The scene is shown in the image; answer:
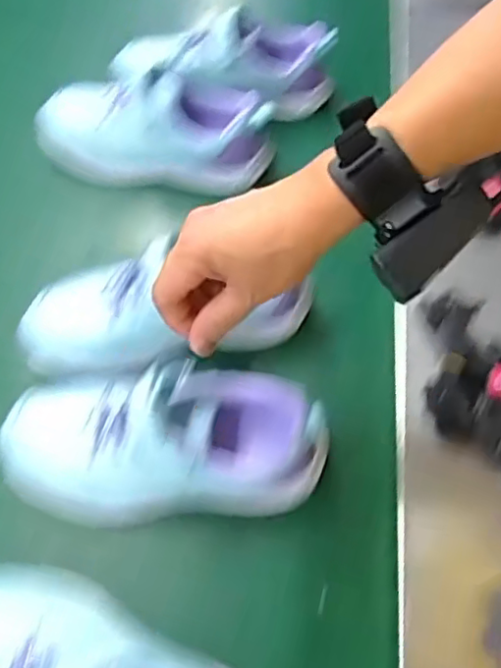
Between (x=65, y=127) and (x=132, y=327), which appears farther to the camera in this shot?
(x=65, y=127)

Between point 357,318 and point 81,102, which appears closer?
point 357,318

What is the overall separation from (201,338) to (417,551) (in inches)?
19.49

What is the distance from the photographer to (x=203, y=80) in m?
0.621

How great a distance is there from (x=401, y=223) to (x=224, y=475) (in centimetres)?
23.0

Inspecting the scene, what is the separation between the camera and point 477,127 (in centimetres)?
29.4

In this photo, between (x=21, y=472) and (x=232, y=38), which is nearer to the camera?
(x=21, y=472)

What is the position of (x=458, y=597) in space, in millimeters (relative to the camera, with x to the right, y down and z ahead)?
(235, 295, 718)

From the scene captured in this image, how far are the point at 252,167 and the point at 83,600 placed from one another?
16.29 inches

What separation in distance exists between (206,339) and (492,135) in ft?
0.618

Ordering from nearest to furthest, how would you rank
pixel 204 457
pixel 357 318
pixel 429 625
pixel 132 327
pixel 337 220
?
1. pixel 337 220
2. pixel 204 457
3. pixel 132 327
4. pixel 357 318
5. pixel 429 625

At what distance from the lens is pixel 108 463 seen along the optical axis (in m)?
0.465

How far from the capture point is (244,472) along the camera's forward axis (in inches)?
18.08

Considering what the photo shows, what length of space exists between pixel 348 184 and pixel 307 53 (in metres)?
0.415

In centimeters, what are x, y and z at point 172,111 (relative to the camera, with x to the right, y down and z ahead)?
(-7.7, -21.9, 60.5)

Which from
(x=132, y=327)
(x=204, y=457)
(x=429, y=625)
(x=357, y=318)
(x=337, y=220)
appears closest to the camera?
(x=337, y=220)

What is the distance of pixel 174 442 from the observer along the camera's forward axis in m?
0.443

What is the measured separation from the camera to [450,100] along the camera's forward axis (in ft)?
0.925

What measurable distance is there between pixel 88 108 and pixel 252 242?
0.397m

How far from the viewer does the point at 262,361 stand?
0.564 m

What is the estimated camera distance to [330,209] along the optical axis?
315 mm

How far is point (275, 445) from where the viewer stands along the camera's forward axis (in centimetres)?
46.8

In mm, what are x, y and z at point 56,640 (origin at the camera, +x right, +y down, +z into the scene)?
(-126, 199, 439)
